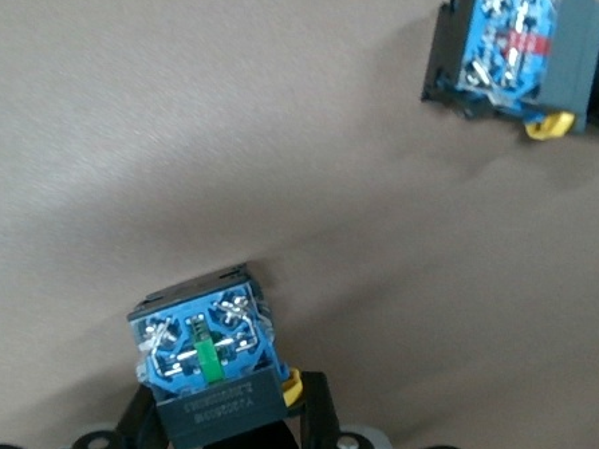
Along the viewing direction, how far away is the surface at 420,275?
The surface at 420,275 sits about 17 centimetres away.
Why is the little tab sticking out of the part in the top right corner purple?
It's yellow, not purple.
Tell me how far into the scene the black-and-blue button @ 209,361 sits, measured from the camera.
13 centimetres or so.
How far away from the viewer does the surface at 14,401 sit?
That's 16 centimetres.
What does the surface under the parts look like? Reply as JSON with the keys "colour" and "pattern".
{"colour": "greyish brown", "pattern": "plain"}
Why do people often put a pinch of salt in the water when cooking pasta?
It seasons the pasta as it cooks, giving it more flavour.
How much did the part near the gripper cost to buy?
I can't tell its price from a photo.
